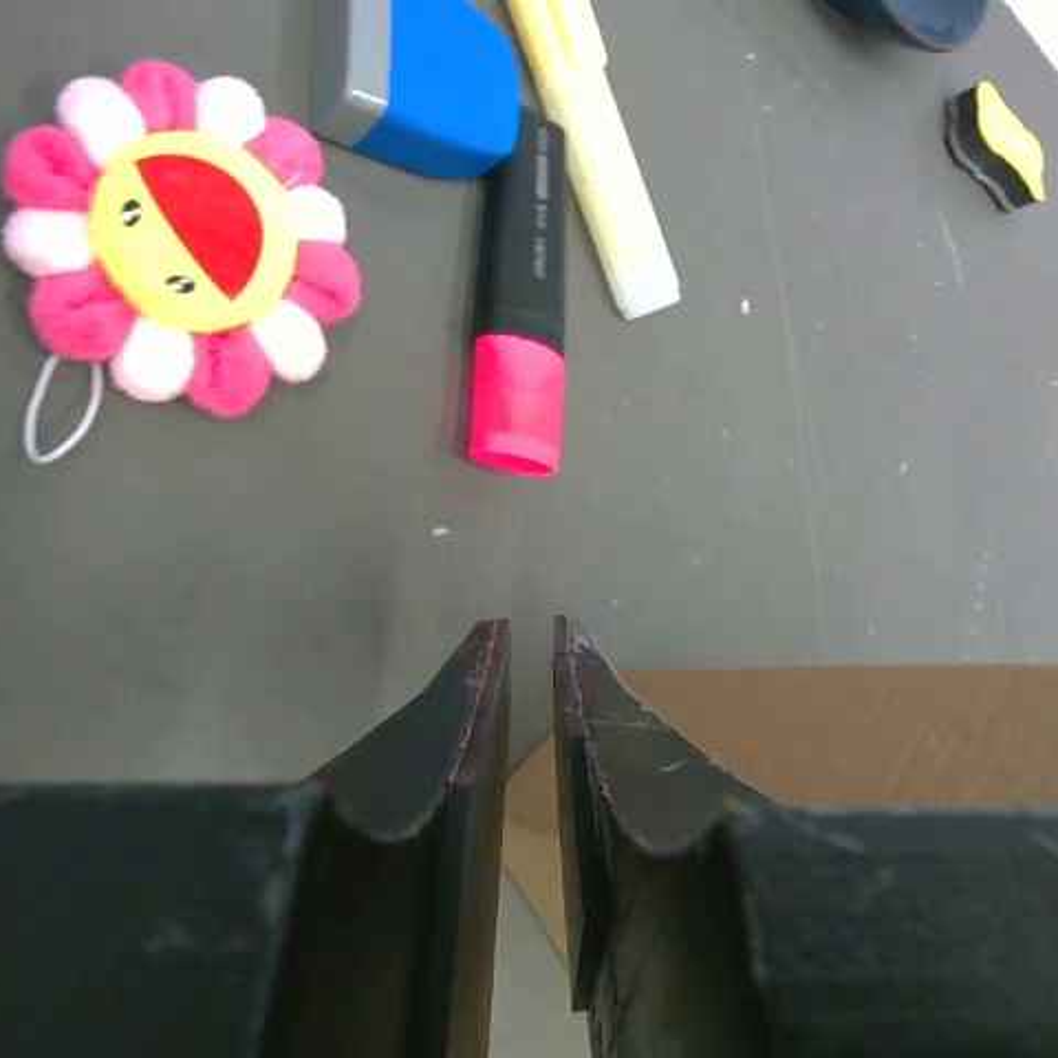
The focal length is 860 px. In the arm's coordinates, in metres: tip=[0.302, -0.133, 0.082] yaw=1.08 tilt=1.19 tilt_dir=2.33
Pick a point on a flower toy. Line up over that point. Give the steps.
Flower toy: at (175, 230)
Where the gripper would land: (345, 659)
Error right in the picture ≈ -0.053 m
Error up in the picture ≈ 0.082 m
Picture right, in the arm's axes = (cos(yaw), sin(yaw)) = (cos(1.08), sin(1.08)) = (0.471, 0.882)
Picture up, in the arm's axes = (-sin(yaw), cos(yaw)) = (-0.882, 0.471)
Move = error right × picture right + error up × picture up = -0.053 × (0.471, 0.882) + 0.082 × (-0.882, 0.471) = (-0.097, -0.008) m
New position = tip + move = (0.302, -0.133) + (-0.097, -0.008) = (0.205, -0.141) m
Length of the move = √((-0.097)² + (-0.008)²) = 0.097 m
Lined up to begin with (within 0.02 m)? 0.097 ≥ 0.02, so no
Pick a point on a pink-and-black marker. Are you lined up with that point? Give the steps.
Pink-and-black marker: at (519, 318)
Where the gripper would land: (345, 659)
Error right in the picture ≈ 0.036 m
Error up in the picture ≈ 0.090 m
Picture right, in the arm's axes = (cos(yaw), sin(yaw)) = (cos(1.08), sin(1.08)) = (0.471, 0.882)
Picture up, in the arm's axes = (-sin(yaw), cos(yaw)) = (-0.882, 0.471)
Move = error right × picture right + error up × picture up = 0.036 × (0.471, 0.882) + 0.090 × (-0.882, 0.471) = (-0.062, 0.074) m
New position = tip + move = (0.302, -0.133) + (-0.062, 0.074) = (0.240, -0.059) m
Length of the move = √((-0.062)² + 0.074²) = 0.097 m
Lined up (within 0.02 m)? 0.097 ≥ 0.02, so no
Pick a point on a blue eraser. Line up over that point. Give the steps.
Blue eraser: at (415, 78)
Where the gripper would land: (345, 659)
Error right in the picture ≈ -0.003 m
Error up in the picture ≈ 0.139 m
Picture right, in the arm's axes = (cos(yaw), sin(yaw)) = (cos(1.08), sin(1.08)) = (0.471, 0.882)
Picture up, in the arm's axes = (-sin(yaw), cos(yaw)) = (-0.882, 0.471)
Move = error right × picture right + error up × picture up = -0.003 × (0.471, 0.882) + 0.139 × (-0.882, 0.471) = (-0.124, 0.063) m
New position = tip + move = (0.302, -0.133) + (-0.124, 0.063) = (0.178, -0.070) m
Length of the move = √((-0.124)² + 0.063²) = 0.139 m
Lined up to begin with (within 0.02 m)? 0.139 ≥ 0.02, so no
